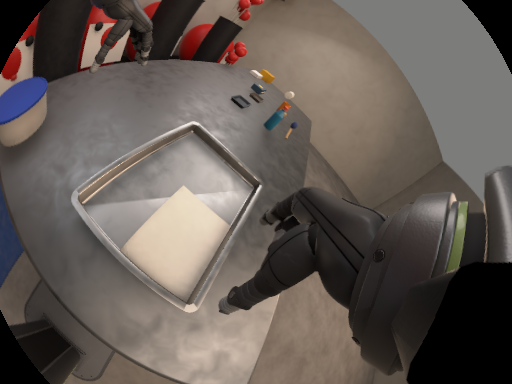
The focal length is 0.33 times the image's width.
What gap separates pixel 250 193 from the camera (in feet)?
1.778

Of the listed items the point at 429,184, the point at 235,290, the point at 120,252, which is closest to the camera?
the point at 235,290

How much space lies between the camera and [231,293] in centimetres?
9.9

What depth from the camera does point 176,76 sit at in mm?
650

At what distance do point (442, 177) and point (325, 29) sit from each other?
504.1cm

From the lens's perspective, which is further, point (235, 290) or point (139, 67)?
point (139, 67)

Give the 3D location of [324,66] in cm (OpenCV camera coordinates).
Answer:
(163.9, -300.2, 305.1)

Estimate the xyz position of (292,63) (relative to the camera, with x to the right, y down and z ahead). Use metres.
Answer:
(0.892, -3.141, 3.255)

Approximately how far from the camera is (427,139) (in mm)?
2857

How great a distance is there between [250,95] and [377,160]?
14.621ft

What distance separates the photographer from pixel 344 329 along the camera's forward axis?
4.832 feet

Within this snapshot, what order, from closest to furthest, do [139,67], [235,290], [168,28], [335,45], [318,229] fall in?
1. [318,229]
2. [235,290]
3. [139,67]
4. [168,28]
5. [335,45]

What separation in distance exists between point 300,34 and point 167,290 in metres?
4.823

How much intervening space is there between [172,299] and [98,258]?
0.159 meters

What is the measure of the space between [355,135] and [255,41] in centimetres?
357.9

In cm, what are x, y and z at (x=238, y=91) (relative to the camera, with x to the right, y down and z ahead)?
(-11.9, -68.2, 100.9)

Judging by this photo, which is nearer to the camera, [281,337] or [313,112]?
[281,337]

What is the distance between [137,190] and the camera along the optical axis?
1.020 ft

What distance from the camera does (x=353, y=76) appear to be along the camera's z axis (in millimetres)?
2933

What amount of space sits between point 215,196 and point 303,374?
1796 millimetres

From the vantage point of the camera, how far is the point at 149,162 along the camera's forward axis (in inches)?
14.27

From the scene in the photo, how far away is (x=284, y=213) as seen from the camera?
0.138 m
